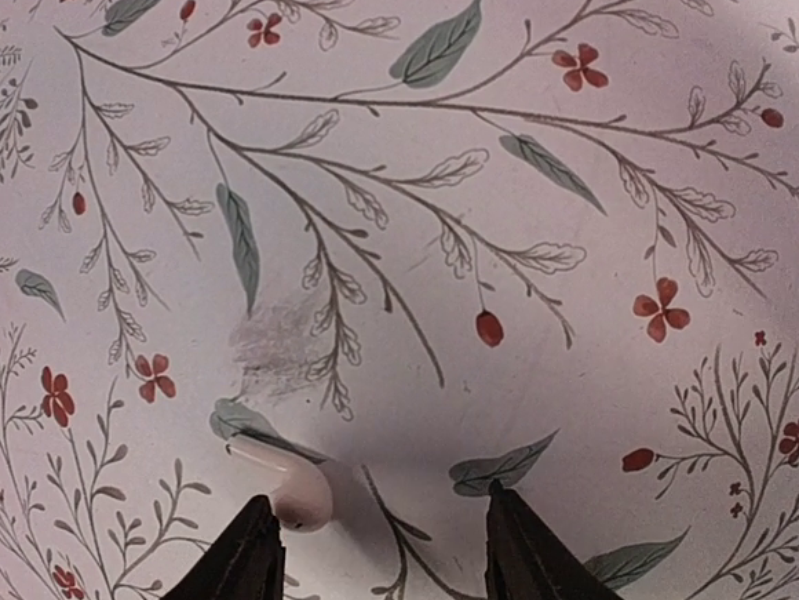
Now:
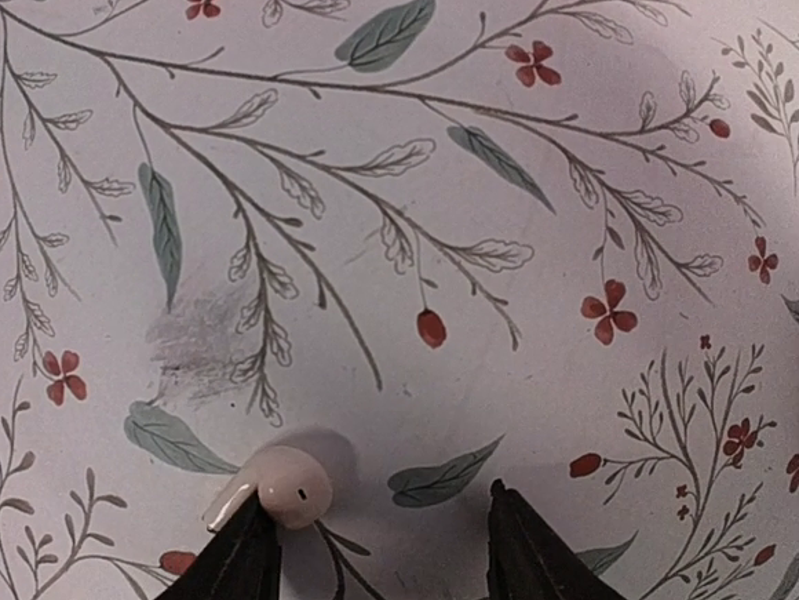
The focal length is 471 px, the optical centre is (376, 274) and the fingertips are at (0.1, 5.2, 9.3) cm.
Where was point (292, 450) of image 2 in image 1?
[361, 442]
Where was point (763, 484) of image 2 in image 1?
out of view
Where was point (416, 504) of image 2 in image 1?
[475, 493]
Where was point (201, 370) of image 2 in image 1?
[279, 369]
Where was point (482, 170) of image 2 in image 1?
[534, 176]
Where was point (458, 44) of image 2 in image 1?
[505, 54]
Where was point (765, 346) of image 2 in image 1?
out of view
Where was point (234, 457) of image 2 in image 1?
[309, 448]
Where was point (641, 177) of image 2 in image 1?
[691, 174]
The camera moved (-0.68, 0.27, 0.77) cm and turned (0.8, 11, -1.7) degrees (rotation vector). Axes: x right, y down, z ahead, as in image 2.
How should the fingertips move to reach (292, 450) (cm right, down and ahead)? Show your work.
Match in image 1: (361, 442)
Lens distortion: too large to triangulate
Depth: about 9.6 cm
Right of the camera: about -1.8 cm
Down from the camera: about 3.8 cm
From the fingertips = (right, down, depth) - fingertips = (-1.8, 3.8, 9.6) - (0.1, 5.2, 9.3) = (-1.9, -1.4, 0.3) cm
Between the fingers? maybe
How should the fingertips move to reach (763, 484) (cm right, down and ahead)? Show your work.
Match in image 1: out of view, so can't triangulate
Depth: about 9.4 cm
Right of the camera: about 11.2 cm
Down from the camera: about 6.1 cm
From the fingertips = (right, down, depth) - fingertips = (11.2, 6.1, 9.4) - (0.1, 5.2, 9.3) = (11.1, 0.9, 0.1) cm
Between the fingers? no
